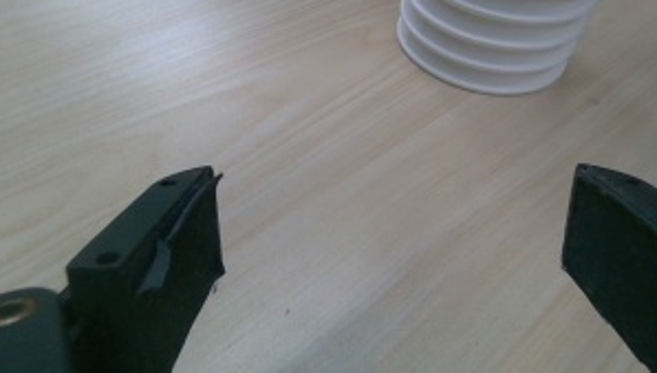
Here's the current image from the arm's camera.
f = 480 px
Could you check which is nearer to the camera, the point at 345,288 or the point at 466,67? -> the point at 345,288
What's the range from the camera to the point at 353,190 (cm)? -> 18.0 cm
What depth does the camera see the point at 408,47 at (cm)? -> 22.8 cm
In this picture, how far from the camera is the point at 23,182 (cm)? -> 17.6 cm
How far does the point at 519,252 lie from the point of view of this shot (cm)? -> 16.6 cm
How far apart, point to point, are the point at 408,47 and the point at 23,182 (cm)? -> 17.1 cm
